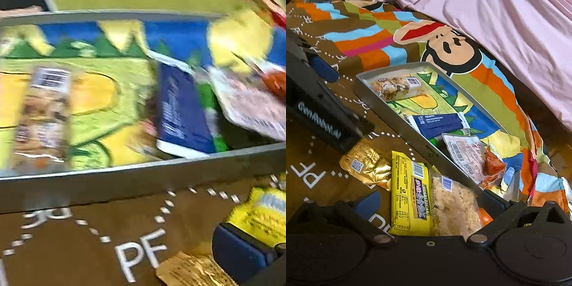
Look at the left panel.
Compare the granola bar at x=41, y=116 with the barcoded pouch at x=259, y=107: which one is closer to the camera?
The granola bar

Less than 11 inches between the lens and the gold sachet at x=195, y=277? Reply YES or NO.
YES

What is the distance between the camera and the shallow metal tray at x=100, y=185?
8.6 inches

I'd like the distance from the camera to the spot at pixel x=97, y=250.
7.7 inches

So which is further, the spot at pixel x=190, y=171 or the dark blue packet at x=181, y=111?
The dark blue packet at x=181, y=111

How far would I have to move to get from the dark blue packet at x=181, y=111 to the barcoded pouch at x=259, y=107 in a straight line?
3.3 inches

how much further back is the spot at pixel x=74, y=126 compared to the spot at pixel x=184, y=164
2.2 inches

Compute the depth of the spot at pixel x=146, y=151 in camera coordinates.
10.5 inches

